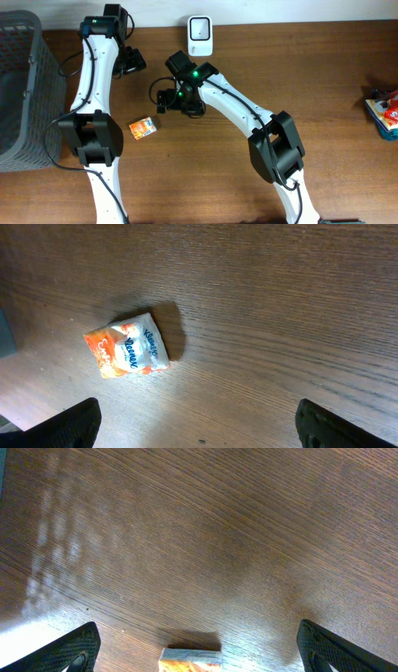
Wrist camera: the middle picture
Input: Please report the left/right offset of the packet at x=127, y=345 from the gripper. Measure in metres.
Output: 0.058 m to the left
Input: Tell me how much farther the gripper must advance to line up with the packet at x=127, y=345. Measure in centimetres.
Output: 7.7 cm
